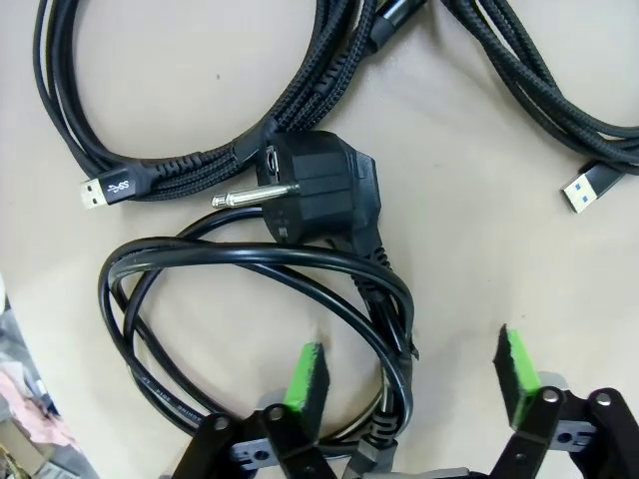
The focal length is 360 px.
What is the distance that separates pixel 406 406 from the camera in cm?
14.5

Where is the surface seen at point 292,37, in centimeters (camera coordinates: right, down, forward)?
(-1.1, -8.0, 12.3)

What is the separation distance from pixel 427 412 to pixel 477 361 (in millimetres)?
39

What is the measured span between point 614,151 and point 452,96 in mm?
68

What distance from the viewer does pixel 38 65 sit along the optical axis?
121mm

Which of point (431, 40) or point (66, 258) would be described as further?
point (66, 258)

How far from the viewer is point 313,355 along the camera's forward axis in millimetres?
130

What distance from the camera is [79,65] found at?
13.8 centimetres

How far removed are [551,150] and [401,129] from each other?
62 mm

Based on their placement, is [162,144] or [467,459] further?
[467,459]

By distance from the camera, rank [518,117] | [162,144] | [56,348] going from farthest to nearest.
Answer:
[56,348] > [162,144] > [518,117]

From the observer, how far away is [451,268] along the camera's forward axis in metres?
0.14

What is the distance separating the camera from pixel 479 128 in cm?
12.3

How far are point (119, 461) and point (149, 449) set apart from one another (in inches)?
2.51

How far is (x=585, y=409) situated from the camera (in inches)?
3.00

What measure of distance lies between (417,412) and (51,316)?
0.791 ft

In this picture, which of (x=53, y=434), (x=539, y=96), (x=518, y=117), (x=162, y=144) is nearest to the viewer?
(x=539, y=96)

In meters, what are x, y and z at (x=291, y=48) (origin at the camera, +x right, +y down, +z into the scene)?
(-0.011, -0.075, 0.124)

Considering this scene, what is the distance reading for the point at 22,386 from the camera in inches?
55.63

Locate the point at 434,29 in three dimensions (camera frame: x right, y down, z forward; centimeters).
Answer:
(4.3, -8.1, 11.4)

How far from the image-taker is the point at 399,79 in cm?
12.2

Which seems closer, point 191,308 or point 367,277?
point 367,277

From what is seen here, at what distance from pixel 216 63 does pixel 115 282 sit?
10.3 cm
